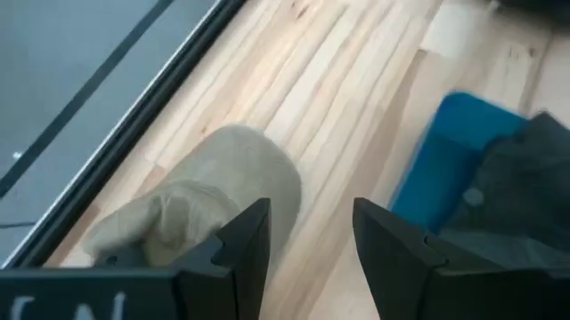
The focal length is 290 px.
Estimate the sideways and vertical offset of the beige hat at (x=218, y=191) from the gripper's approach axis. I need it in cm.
Shift 7.5 centimeters to the left and 6.2 centimeters down.
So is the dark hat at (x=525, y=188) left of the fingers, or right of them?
Right, judging by the image.
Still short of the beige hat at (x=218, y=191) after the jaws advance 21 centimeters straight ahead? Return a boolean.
False
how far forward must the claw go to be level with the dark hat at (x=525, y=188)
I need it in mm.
About 130 millimeters along the axis.
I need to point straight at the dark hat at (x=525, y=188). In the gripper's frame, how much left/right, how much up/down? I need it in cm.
The alignment correction needed for the dark hat at (x=525, y=188) in the gripper's own frame is 19.7 centimeters to the right and 5.0 centimeters down.
